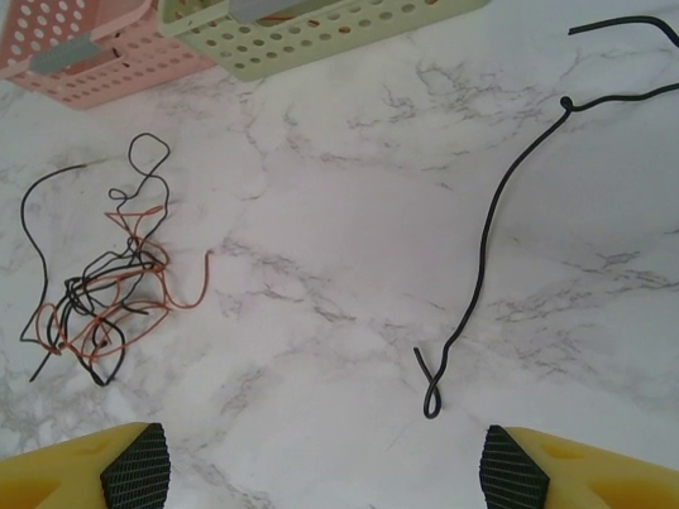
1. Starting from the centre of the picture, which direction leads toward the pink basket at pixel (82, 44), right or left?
Left.
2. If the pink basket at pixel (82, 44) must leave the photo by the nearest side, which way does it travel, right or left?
Left.
